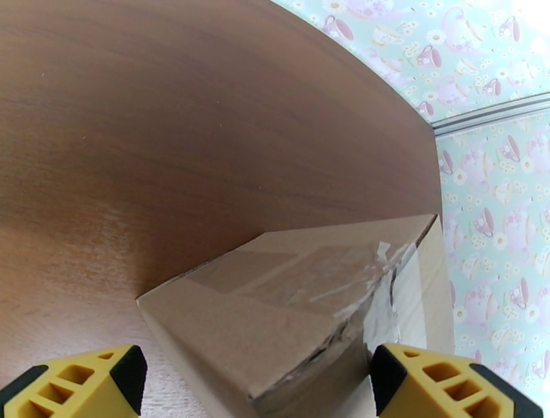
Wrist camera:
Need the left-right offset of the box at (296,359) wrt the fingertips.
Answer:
0.3 inches right
